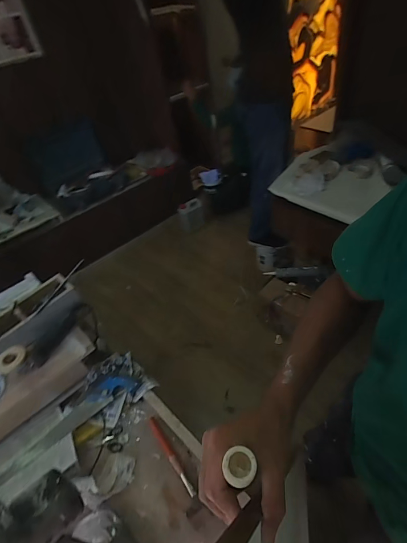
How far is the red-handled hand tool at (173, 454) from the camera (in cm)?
106.3
